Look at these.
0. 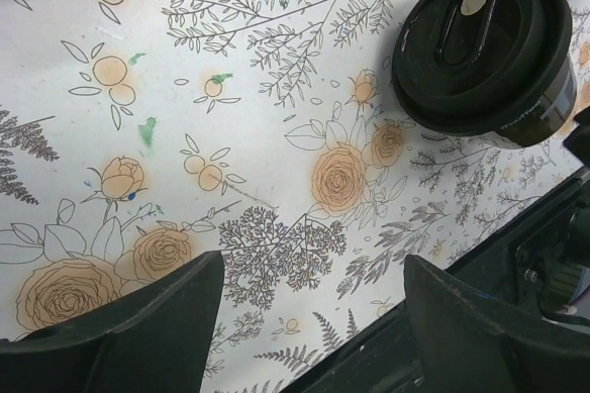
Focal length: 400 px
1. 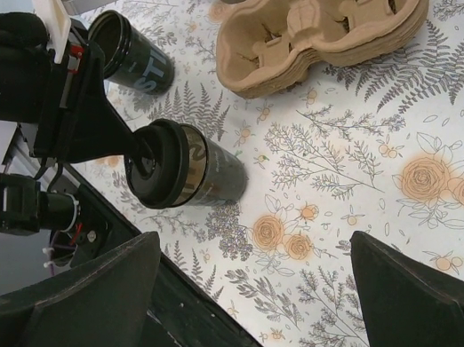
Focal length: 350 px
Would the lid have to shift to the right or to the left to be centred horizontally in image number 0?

Left

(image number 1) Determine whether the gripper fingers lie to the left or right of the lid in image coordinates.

Right

